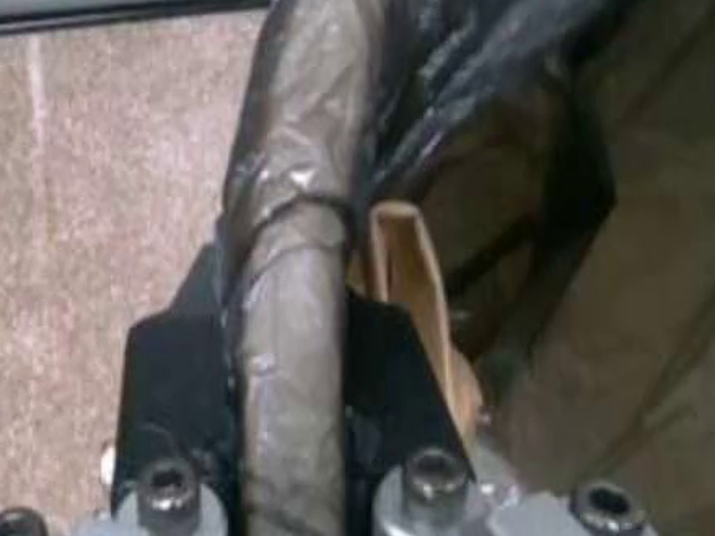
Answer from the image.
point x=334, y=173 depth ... 12 cm.
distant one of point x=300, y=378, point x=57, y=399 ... Point x=57, y=399.
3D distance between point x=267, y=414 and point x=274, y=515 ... 1 cm.
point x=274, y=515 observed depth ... 10 cm.
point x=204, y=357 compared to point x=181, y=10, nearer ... Point x=204, y=357.
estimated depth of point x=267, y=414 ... 11 cm.
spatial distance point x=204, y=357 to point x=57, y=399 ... 44 cm.
